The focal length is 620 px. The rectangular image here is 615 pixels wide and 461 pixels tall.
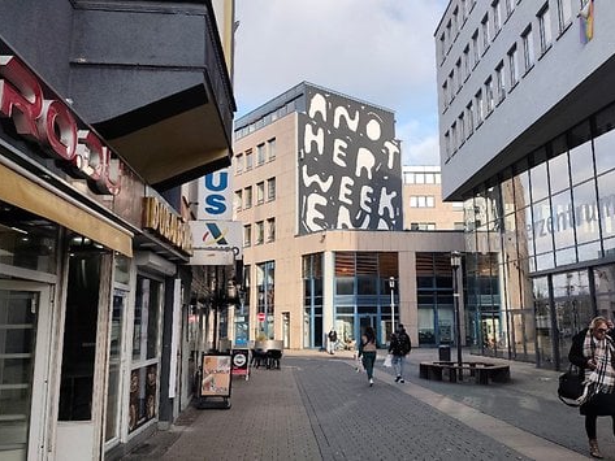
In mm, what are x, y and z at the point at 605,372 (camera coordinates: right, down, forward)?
(3571, 1701, 7212)

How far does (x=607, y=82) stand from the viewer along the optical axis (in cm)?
1702

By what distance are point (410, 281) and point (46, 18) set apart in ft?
122

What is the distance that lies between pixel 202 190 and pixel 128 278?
640 centimetres

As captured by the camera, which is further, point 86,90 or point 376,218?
point 376,218

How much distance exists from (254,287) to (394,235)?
14.0 meters

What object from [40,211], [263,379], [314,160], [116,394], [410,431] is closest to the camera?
[40,211]

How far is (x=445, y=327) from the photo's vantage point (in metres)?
42.5

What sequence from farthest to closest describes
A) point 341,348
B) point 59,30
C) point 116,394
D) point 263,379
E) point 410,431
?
1. point 341,348
2. point 263,379
3. point 410,431
4. point 116,394
5. point 59,30

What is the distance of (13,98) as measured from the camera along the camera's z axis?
14.3 feet

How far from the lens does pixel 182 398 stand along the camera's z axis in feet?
40.7

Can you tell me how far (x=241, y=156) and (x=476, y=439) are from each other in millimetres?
47635

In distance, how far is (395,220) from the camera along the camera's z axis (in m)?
56.4

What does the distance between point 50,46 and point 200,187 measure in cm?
806

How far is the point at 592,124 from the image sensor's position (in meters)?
19.8

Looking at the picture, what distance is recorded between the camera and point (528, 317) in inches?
928

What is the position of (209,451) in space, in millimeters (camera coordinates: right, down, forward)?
(-1326, 3016, 8490)

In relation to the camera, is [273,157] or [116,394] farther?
[273,157]

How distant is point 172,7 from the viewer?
26.0 feet

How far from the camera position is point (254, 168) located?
174ft

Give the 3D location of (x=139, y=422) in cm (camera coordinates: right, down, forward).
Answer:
(-248, 285, 927)

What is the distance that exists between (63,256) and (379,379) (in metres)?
14.1

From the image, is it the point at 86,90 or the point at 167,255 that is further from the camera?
the point at 167,255
